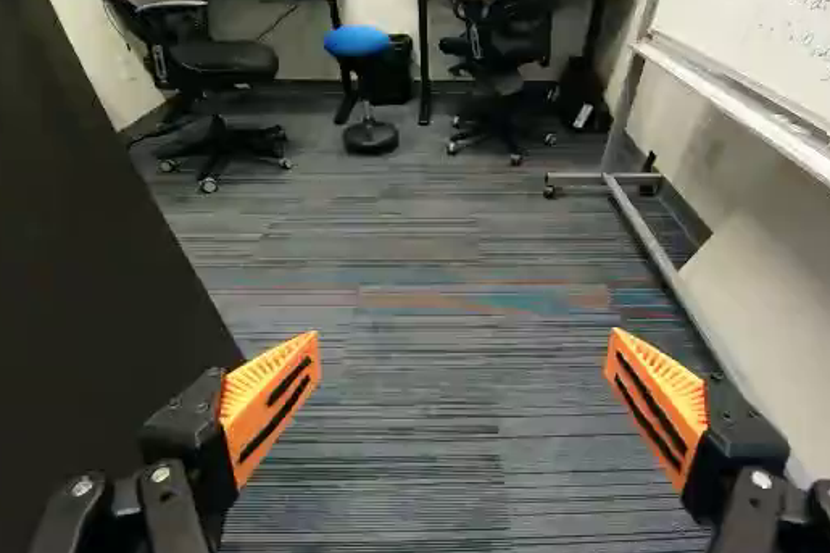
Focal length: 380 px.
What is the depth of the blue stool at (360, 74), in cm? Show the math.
Real size ≈ 62.6 cm
Endpoints: (356, 27), (367, 153)
Size in pixels = sqrt((367 - 356)^2 + (153 - 27)^2) = 126 px
Distance from the camera = focal length * real size / size in pixels = 380 * 62.6 / 126 = 188.8 cm
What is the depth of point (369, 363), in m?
1.166
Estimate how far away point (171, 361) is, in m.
0.697
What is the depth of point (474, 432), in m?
1.006
